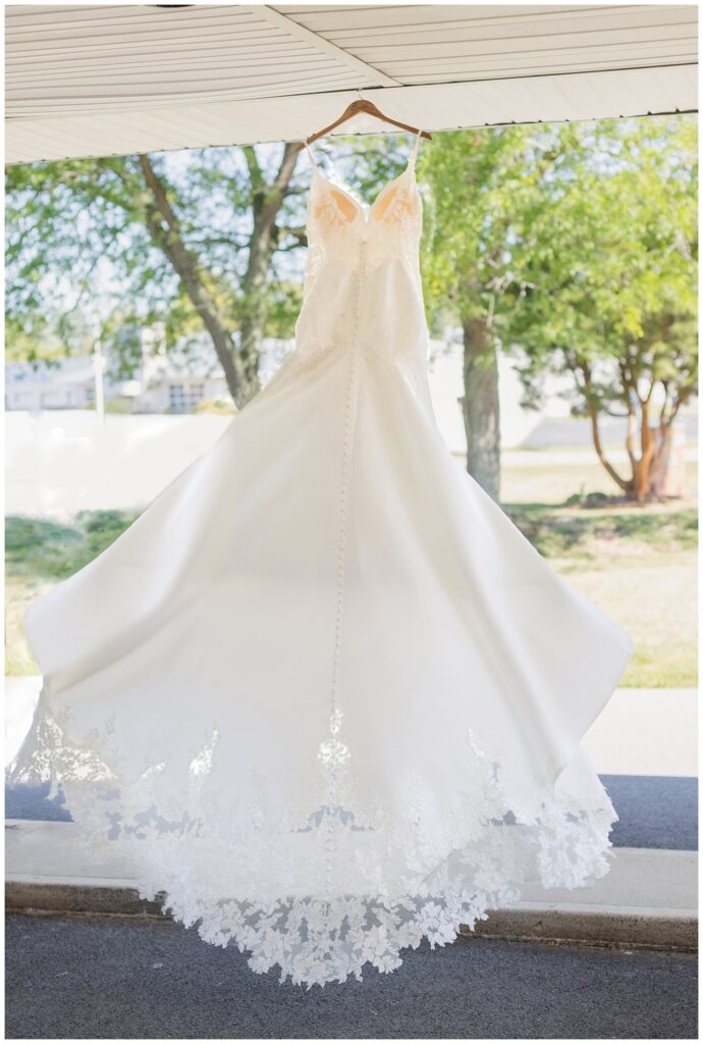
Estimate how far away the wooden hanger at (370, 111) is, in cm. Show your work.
Opposite edges: (304, 142), (431, 136)
Real size ≈ 32.4 cm
Size in pixels = √((431 − 304)² + (142 − 136)²) = 127 px
Focal length ≈ 1150 px
Distance = focal length × real size ÷ size in pixels = 1150 × 32.4 ÷ 127 = 293.4 cm
